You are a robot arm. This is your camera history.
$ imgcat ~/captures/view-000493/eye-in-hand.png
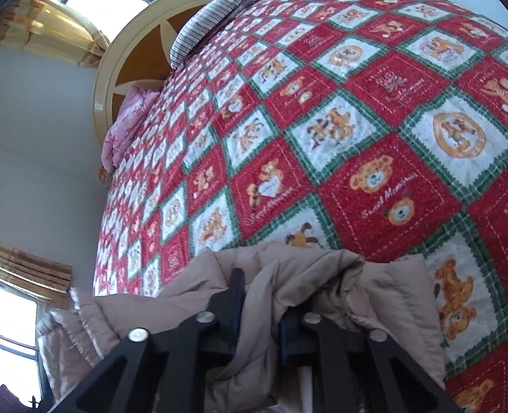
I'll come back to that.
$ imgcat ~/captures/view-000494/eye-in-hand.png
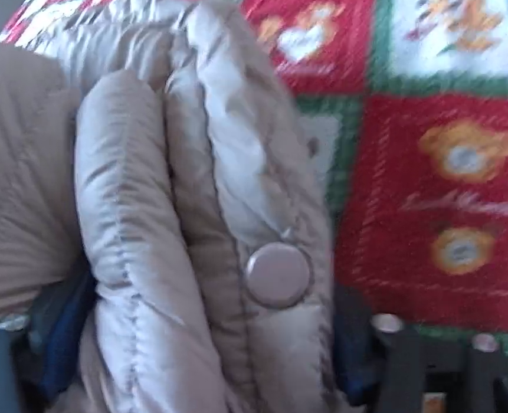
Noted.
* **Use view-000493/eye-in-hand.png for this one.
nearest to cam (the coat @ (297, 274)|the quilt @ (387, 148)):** coat
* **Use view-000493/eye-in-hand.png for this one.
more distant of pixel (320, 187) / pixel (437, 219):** pixel (320, 187)
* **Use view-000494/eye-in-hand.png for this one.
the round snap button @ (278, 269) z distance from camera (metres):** 0.08
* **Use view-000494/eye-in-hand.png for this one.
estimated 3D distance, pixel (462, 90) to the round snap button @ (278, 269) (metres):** 0.11
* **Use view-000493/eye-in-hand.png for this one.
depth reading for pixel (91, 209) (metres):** 1.65
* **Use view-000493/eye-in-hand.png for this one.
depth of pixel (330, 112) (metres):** 0.20
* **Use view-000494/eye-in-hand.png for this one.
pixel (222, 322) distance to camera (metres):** 0.08
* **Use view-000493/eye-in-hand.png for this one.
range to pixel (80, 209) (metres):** 1.56
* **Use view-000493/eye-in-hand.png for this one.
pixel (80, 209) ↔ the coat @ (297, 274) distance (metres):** 2.18
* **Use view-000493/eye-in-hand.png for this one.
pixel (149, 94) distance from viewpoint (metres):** 1.09
